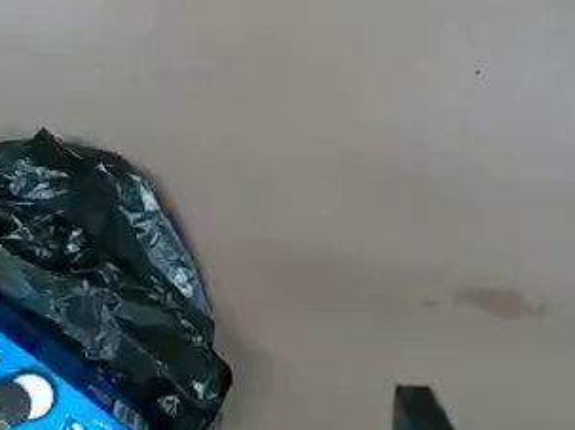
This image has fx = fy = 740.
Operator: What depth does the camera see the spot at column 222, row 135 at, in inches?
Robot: 22.8 in
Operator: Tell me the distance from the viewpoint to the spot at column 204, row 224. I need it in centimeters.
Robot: 59.2 cm
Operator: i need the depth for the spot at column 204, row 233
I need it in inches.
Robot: 23.4 in
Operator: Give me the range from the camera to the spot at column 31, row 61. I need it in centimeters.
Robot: 54.8 cm
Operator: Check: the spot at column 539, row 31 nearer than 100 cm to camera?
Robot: Yes
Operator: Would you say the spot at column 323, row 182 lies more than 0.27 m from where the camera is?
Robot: Yes
